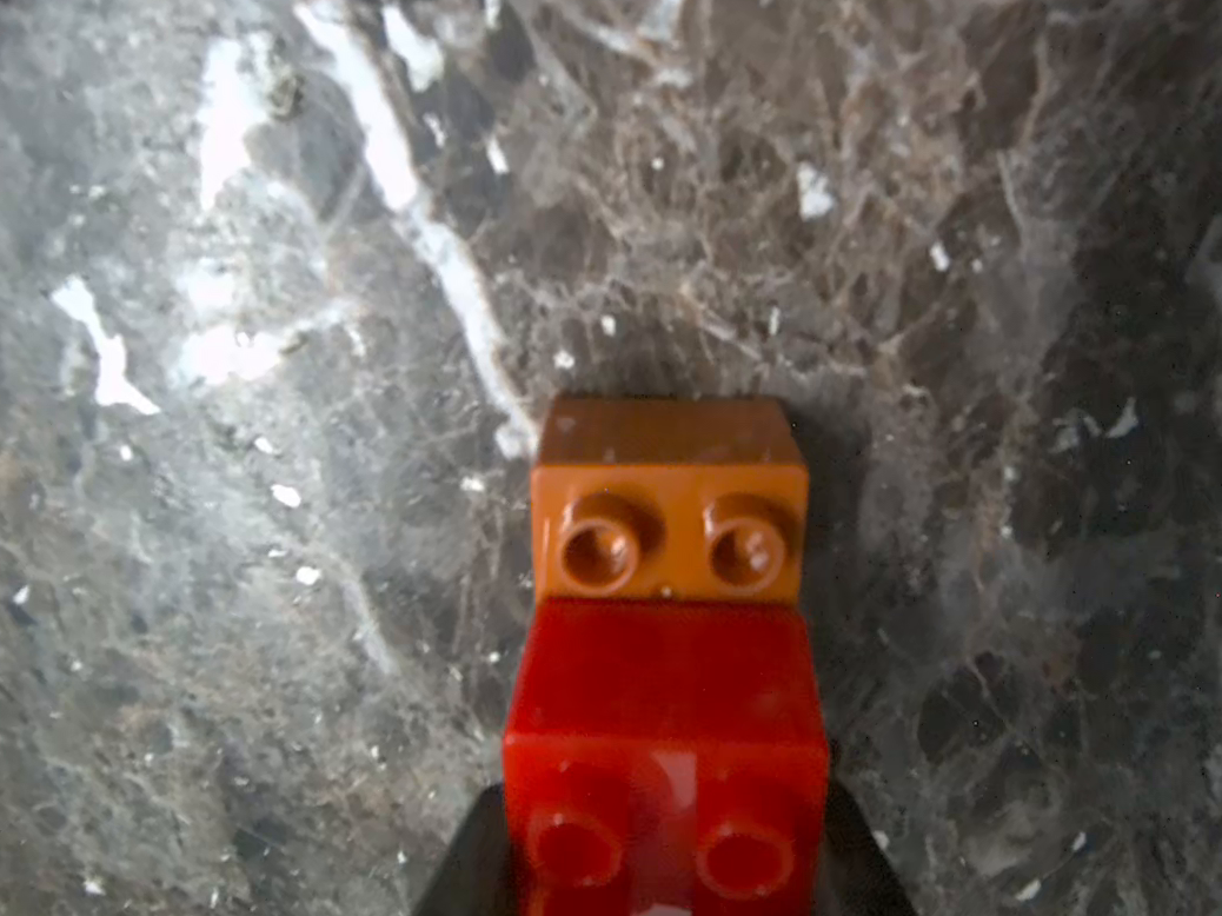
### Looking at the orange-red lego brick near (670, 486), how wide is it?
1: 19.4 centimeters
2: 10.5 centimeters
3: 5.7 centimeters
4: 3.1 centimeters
4

